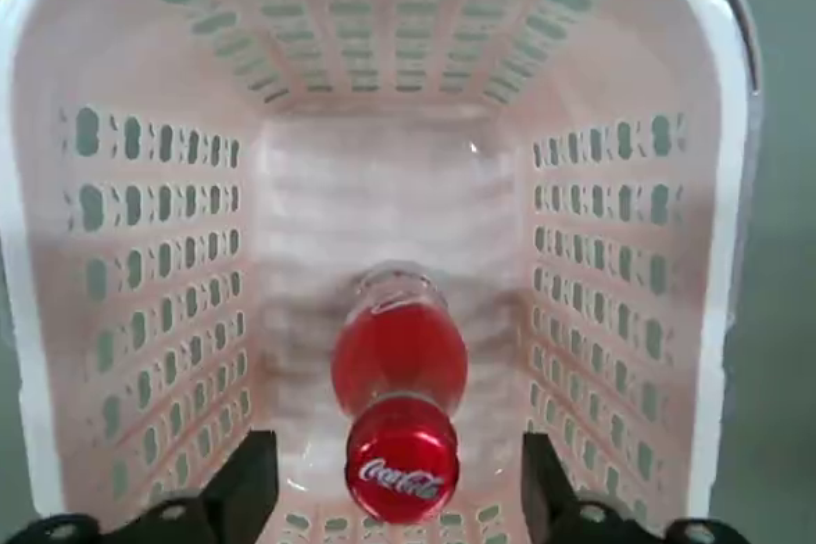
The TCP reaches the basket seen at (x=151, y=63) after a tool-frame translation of 8.1cm left, 11.6cm up and 2.8cm forward.
